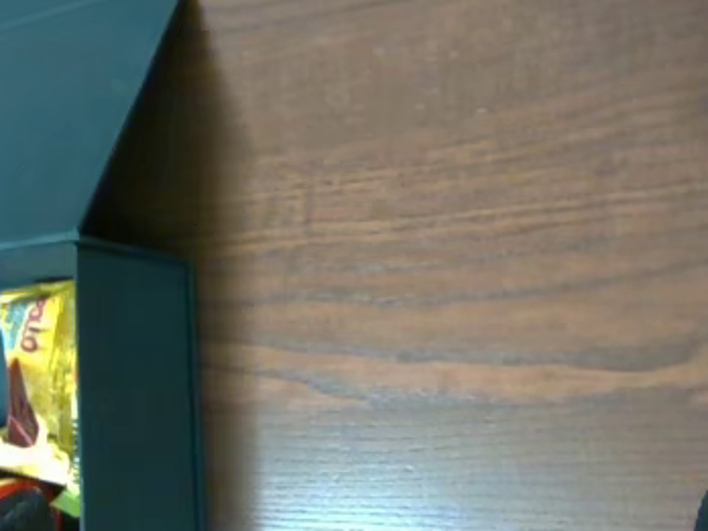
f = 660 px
the point at (149, 104) depth (from camera) - 37.5 centimeters
measured depth of the point at (194, 428) - 33.3 centimeters
the point at (391, 391) distance from lens - 30.6 centimeters
the point at (499, 336) camera range - 29.1 centimeters
the point at (615, 485) z-depth - 26.7 centimeters
the point at (499, 336)–the point at (149, 104) distance - 23.2 centimeters
the point at (593, 110) distance to camera - 28.8 centimeters
viewer distance to the point at (395, 359) - 30.7 centimeters
